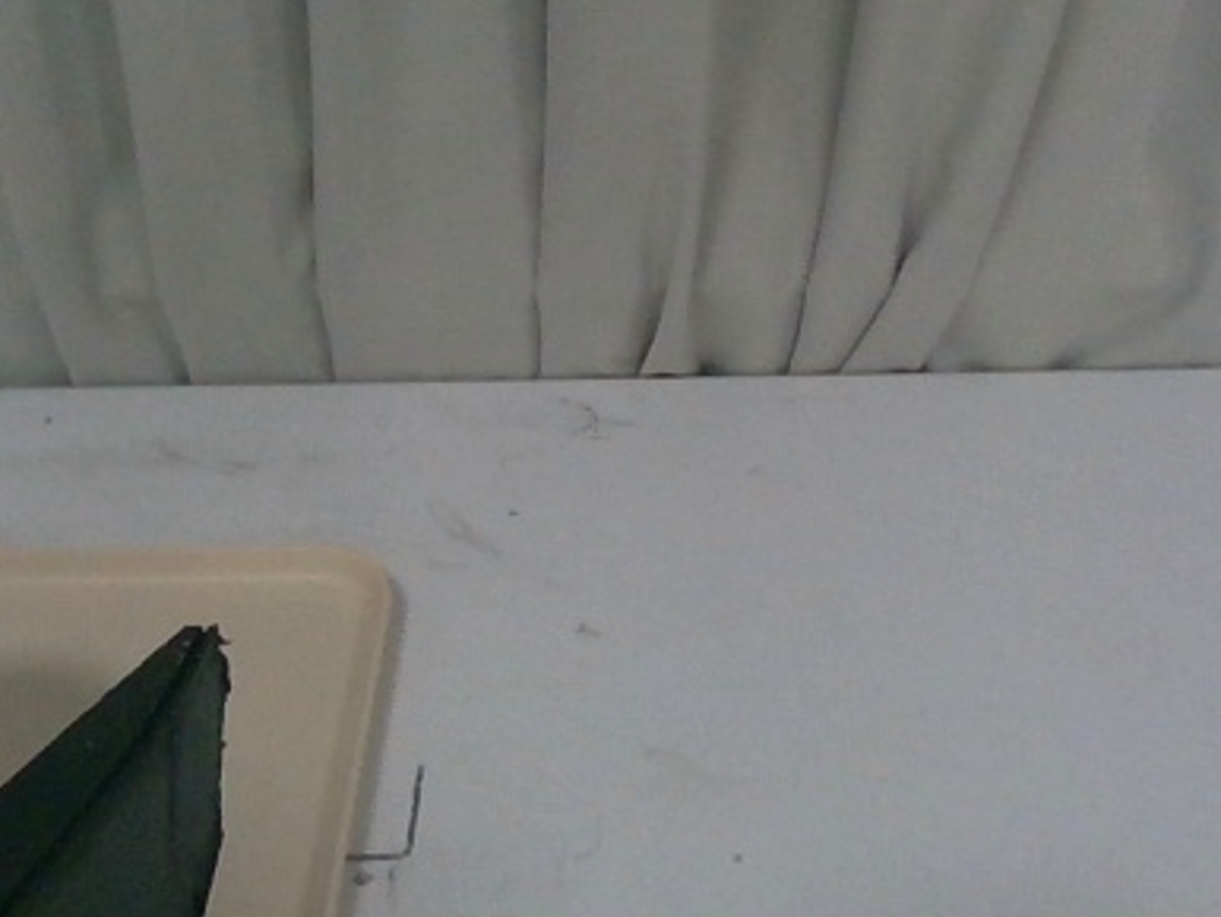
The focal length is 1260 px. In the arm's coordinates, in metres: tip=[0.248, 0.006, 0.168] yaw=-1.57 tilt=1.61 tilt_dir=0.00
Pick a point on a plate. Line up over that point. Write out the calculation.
Plate: pixel (317, 845)
Where the gripper would land: below the picture
Gap right in the picture: about -0.096 m
Gap up in the picture: about 0.195 m
Picture right, in the arm's axes = (cos(yaw), sin(yaw)) = (cos(-1.57), sin(-1.57)) = (0.001, -1.000)
Picture up, in the arm's axes = (-sin(yaw), cos(yaw)) = (1.000, 0.001)
Move = gap right * picture right + gap up * picture up = -0.096 * (0.001, -1.000) + 0.195 * (1.000, 0.001) = (0.195, 0.096) m
Target = tip + move = (0.248, 0.006) + (0.195, 0.096) = (0.443, 0.102) m
Length of the move = sqrt(0.195^2 + 0.096^2) = 0.217 m
Lined up before moving (within 0.02 m)? 0.217 >= 0.02, so no
